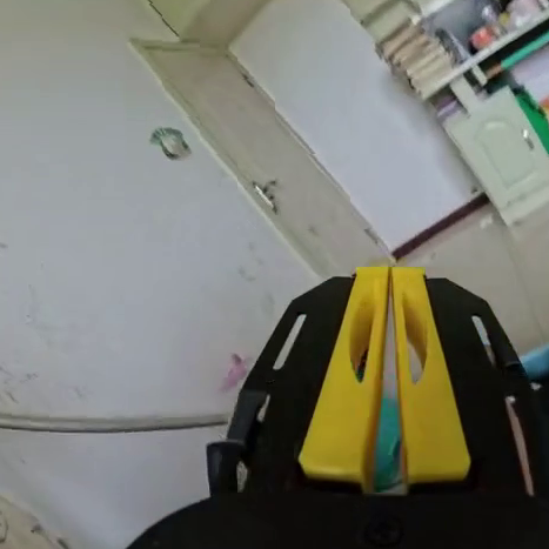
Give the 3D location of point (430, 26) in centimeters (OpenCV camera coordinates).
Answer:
(122.5, -229.5, 227.9)

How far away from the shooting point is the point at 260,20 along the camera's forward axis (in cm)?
327.3

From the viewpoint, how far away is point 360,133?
11.199 feet

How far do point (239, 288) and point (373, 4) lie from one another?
9.930 ft

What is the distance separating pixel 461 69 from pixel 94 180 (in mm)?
2741

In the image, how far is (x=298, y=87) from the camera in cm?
347.4

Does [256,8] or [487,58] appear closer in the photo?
[487,58]

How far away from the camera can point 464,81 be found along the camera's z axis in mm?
2147

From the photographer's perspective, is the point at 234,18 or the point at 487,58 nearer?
the point at 487,58

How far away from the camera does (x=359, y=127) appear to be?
338.3 centimetres

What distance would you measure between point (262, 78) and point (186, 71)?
111.0 centimetres

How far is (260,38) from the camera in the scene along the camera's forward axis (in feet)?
11.072

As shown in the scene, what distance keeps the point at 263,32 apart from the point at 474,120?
2.613 metres

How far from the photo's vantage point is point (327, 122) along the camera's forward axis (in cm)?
352.7

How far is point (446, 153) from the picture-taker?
305.0 centimetres

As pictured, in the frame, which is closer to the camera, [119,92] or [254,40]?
[119,92]

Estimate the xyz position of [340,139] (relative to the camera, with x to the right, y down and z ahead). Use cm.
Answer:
(68.2, -154.5, 356.2)

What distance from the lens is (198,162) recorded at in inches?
98.75

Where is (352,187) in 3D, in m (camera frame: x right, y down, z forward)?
(0.887, -1.043, 3.795)

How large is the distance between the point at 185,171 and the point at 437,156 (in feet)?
8.331

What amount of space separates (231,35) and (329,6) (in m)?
1.205
